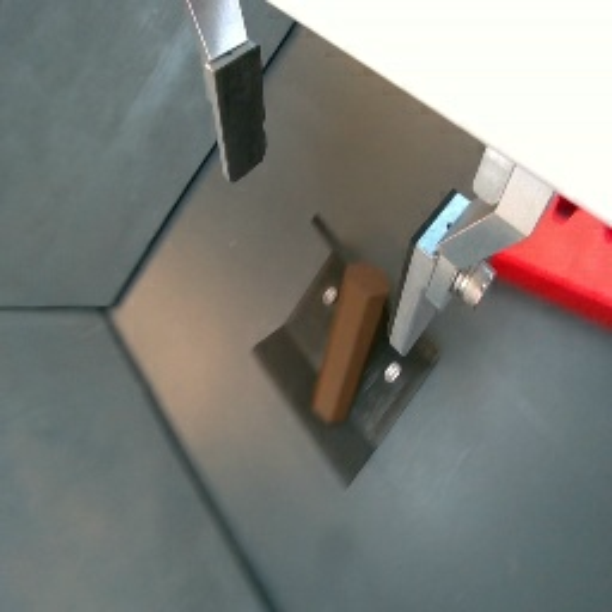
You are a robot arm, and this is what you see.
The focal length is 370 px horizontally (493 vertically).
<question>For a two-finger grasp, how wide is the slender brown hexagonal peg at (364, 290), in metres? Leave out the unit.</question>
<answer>0.032</answer>
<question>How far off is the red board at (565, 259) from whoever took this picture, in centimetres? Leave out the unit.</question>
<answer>25.1</answer>
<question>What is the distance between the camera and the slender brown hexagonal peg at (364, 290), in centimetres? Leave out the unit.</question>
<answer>25.5</answer>
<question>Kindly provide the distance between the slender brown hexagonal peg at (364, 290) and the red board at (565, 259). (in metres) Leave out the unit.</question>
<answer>0.137</answer>
